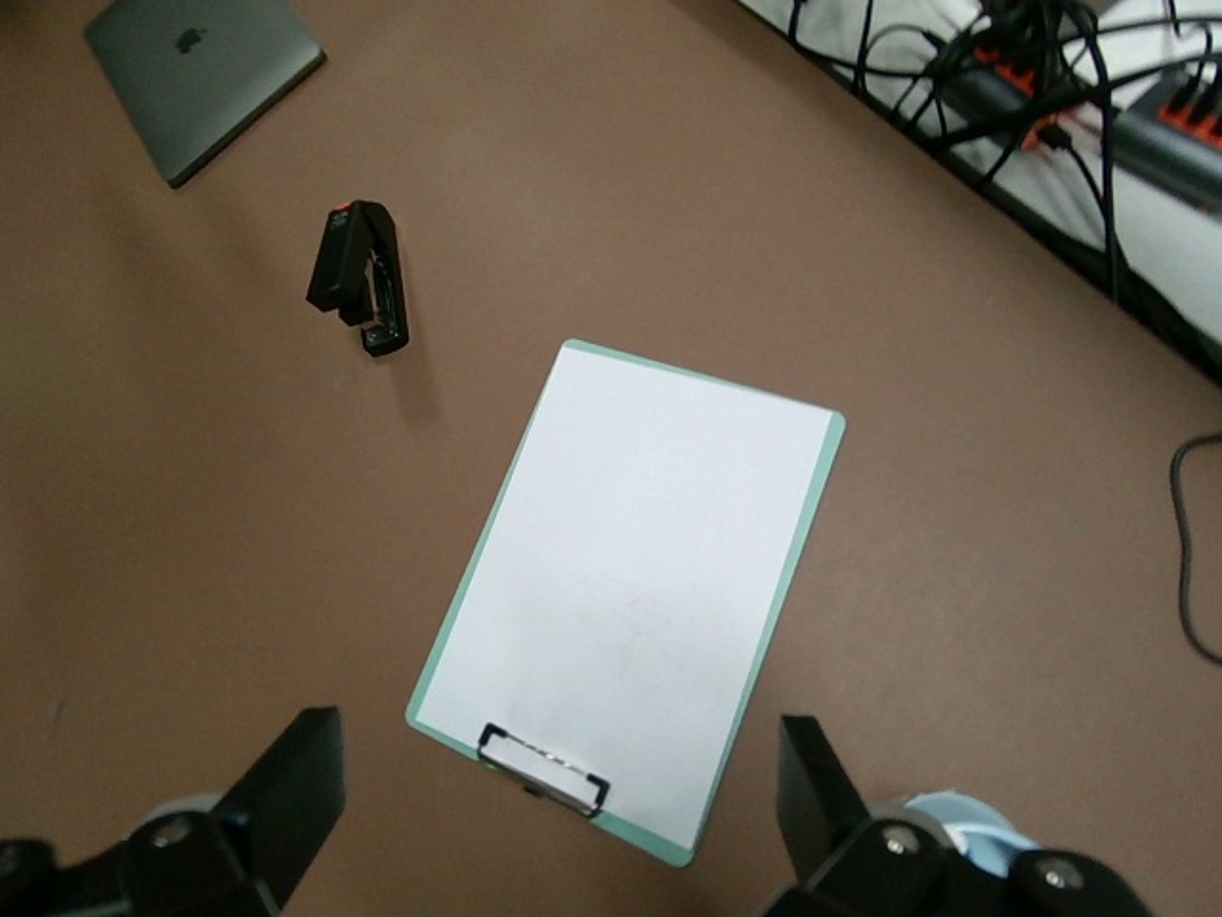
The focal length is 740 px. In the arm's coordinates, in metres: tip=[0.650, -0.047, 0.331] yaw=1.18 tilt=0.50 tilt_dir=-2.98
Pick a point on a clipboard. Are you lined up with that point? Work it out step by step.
Clipboard: at (640, 583)
Spot straight below the gripper: (741, 705)
Gap right in the picture ≈ -0.063 m
Gap up in the picture ≈ 0.080 m
Picture right, in the arm's axes = (cos(yaw), sin(yaw)) = (cos(1.18), sin(1.18)) = (0.381, 0.925)
Picture up, in the arm's axes = (-sin(yaw), cos(yaw)) = (-0.925, 0.381)
Move = gap right × picture right + gap up × picture up = -0.063 × (0.381, 0.925) + 0.080 × (-0.925, 0.381) = (-0.098, -0.028) m
Target = tip + move = (0.650, -0.047) + (-0.098, -0.028) = (0.552, -0.075) m
Distance to move = √((-0.098)² + (-0.028)²) = 0.102 m
Lined up (within 0.02 m)? 0.102 ≥ 0.02, so no
